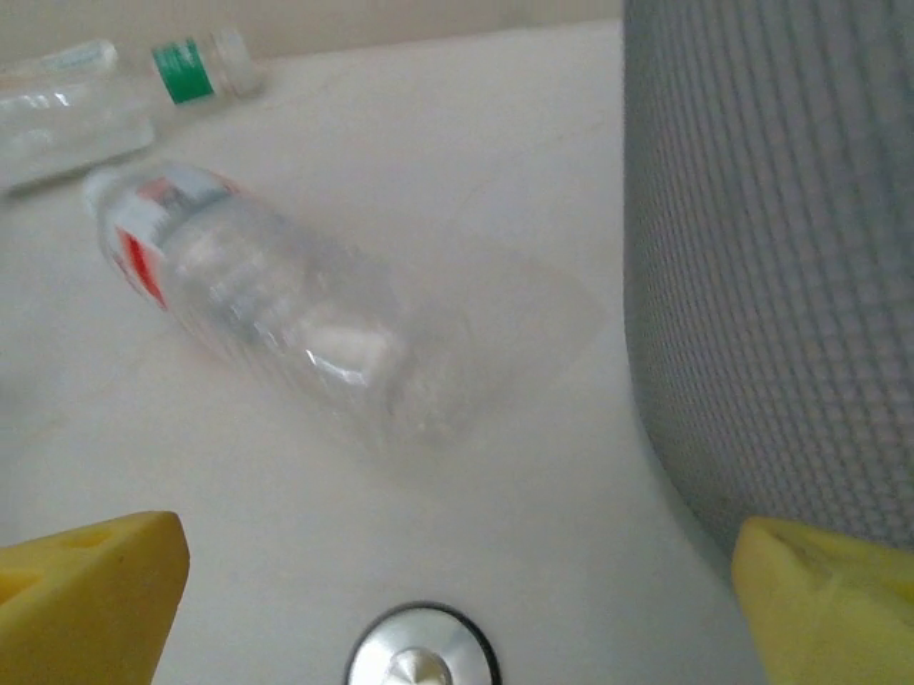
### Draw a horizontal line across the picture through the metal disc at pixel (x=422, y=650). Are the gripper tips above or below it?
above

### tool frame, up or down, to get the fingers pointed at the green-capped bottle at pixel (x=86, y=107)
up

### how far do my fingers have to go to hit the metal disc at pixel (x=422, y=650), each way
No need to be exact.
left 11 mm, down 86 mm and forward 39 mm

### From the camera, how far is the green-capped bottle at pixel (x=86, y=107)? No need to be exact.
approximately 354 mm

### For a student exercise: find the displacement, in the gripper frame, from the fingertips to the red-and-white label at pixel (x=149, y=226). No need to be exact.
left 123 mm, up 15 mm and forward 146 mm

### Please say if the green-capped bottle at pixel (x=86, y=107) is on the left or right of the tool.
left

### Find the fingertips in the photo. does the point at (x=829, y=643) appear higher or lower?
lower

